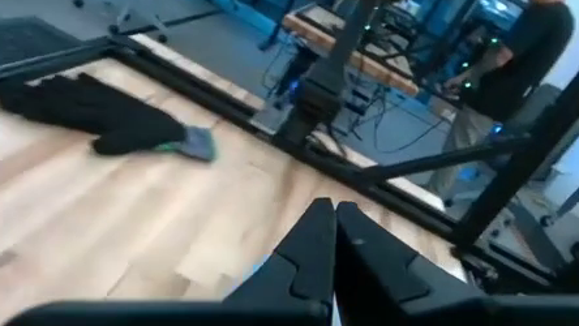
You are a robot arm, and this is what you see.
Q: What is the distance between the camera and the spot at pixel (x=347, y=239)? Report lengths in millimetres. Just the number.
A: 82
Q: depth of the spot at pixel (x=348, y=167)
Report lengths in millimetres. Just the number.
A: 812
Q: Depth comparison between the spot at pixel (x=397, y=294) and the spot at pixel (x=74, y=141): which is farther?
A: spot at pixel (x=74, y=141)
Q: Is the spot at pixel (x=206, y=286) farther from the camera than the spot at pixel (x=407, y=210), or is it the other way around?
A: spot at pixel (x=407, y=210)
